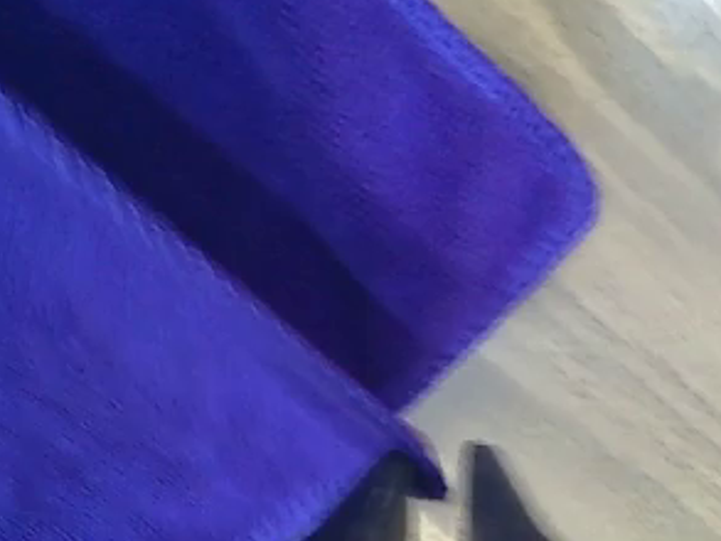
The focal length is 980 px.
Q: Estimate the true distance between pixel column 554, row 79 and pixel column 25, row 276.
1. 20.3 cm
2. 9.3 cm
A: 2
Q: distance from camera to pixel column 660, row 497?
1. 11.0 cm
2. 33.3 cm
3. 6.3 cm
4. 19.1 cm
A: 4
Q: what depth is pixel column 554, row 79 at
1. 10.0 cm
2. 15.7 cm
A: 2
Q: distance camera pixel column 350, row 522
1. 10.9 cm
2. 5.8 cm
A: 1
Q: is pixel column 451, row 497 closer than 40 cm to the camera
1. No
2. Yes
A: 2
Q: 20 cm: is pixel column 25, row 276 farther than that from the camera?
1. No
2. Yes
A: 1
